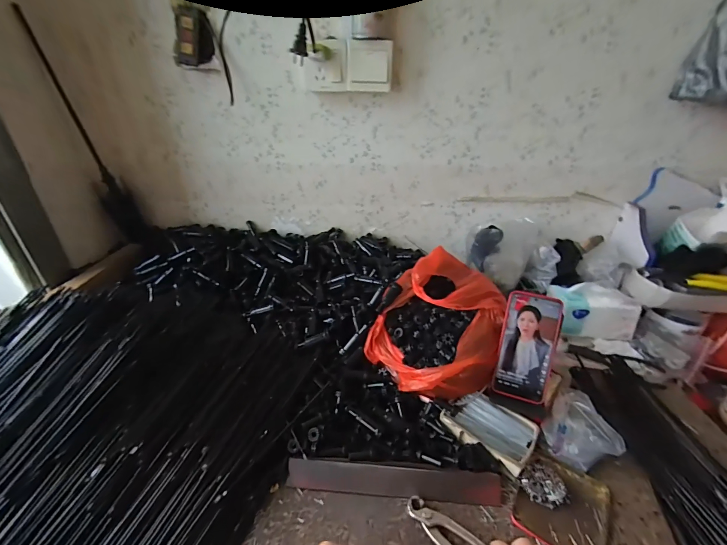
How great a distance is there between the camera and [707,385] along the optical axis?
0.67m

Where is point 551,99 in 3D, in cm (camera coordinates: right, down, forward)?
(39.4, -36.3, 69.2)

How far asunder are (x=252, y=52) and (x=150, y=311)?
1.757 ft

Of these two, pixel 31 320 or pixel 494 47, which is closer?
pixel 31 320

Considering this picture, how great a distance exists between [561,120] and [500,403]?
59.0 cm

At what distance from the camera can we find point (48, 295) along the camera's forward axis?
550 mm

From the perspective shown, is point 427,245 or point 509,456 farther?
point 427,245

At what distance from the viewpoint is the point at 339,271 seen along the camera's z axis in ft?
2.48

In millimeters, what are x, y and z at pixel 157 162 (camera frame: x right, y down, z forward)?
(-489, -262, 785)

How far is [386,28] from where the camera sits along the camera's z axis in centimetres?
61.6

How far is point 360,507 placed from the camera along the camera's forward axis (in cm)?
43.8

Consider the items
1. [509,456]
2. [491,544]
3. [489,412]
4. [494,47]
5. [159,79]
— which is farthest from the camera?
[159,79]

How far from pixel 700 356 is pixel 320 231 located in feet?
2.73

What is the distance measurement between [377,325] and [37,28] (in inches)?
32.30

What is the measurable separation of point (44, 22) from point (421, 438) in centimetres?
98.2

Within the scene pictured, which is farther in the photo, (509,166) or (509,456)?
(509,166)

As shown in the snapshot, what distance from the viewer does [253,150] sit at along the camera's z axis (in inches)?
29.92

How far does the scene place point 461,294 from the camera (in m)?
0.57

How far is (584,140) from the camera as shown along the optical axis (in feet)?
2.36

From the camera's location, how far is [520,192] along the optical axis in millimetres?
780

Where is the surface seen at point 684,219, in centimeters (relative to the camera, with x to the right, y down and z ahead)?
(74.4, -12.3, 76.5)

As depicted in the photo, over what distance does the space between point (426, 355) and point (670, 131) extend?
722mm

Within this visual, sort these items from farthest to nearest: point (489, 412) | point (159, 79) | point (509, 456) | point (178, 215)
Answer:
point (178, 215), point (159, 79), point (489, 412), point (509, 456)
